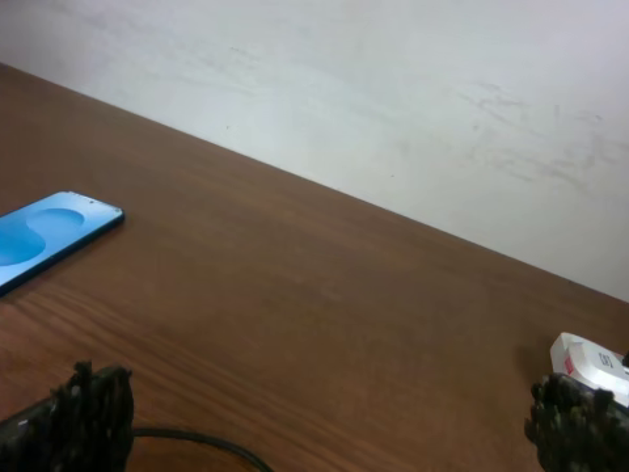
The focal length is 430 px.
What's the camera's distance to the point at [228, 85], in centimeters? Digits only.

64.1

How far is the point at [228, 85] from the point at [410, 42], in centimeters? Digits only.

27.4

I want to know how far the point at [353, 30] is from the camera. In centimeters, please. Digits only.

55.1

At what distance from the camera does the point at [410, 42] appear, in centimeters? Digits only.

53.3

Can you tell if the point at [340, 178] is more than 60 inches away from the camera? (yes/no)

no

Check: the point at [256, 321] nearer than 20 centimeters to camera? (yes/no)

no

